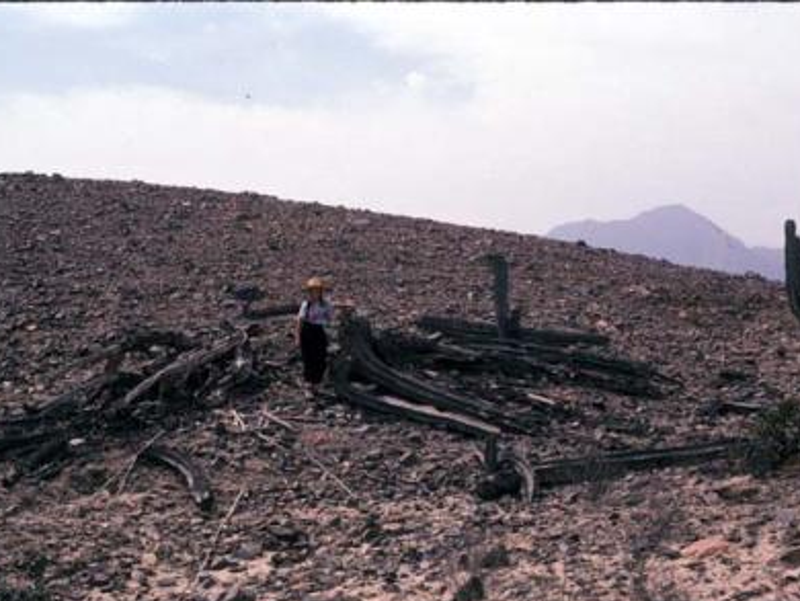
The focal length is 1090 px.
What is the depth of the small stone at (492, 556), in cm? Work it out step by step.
Edge pixels: (479, 559), (510, 559)
Actual span ≈ 19.5 cm
Span in the image = 510 − 479 = 31 px
Depth = focal length × actual span ÷ span in the image = 1090 × 19.5 ÷ 31 = 685.6 cm
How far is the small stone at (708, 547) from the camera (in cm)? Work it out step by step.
Edge pixels: (680, 555), (728, 541)
Actual span ≈ 31.5 cm
Span in the image = √((728 − 680)² + (555 − 541)²) = 50 px
Depth = focal length × actual span ÷ span in the image = 1090 × 31.5 ÷ 50 = 686.7 cm
